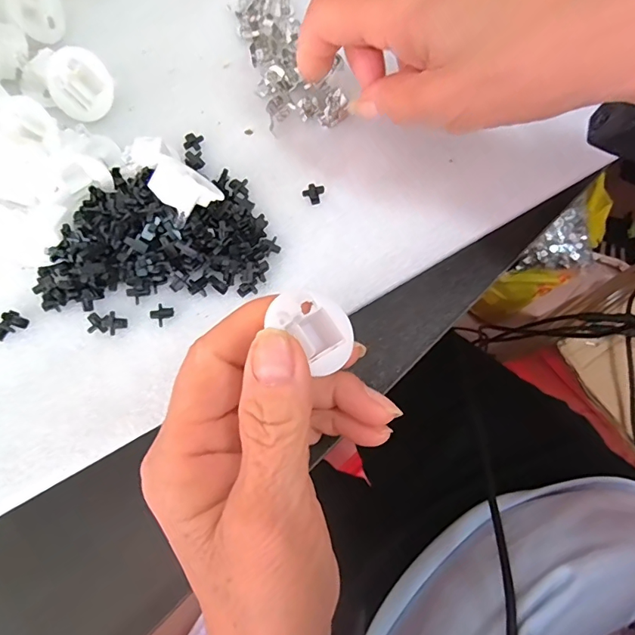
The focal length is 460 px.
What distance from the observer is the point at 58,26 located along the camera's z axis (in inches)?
10.09

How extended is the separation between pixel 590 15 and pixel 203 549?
0.669 feet

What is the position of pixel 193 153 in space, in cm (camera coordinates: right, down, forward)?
(-6.4, -8.5, 23.7)

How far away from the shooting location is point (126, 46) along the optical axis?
260 millimetres

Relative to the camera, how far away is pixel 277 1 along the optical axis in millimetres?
265

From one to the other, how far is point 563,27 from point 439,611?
29.4 centimetres

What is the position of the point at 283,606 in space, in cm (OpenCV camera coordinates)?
(-1.0, 8.4, 13.3)

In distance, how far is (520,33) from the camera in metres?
0.153

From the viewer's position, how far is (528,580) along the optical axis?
0.251 meters

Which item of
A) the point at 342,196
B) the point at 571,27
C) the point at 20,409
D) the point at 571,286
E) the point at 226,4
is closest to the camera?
the point at 571,27

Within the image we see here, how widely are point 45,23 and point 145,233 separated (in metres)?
0.150

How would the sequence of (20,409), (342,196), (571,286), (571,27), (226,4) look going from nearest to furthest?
(571,27)
(20,409)
(342,196)
(226,4)
(571,286)

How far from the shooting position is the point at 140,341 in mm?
214

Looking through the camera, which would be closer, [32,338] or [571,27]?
[571,27]

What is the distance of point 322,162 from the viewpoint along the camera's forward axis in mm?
243

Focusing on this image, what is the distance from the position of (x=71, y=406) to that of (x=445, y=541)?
255mm

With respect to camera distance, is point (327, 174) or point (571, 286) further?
point (571, 286)

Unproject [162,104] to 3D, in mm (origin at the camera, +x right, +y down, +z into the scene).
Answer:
(-84, -115, 248)

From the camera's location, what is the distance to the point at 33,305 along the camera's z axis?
0.214m

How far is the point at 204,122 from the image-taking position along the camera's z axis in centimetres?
24.5

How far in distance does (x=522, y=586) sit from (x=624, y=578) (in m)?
0.053

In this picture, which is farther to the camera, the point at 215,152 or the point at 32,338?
the point at 215,152

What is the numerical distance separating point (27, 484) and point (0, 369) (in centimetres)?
5.4
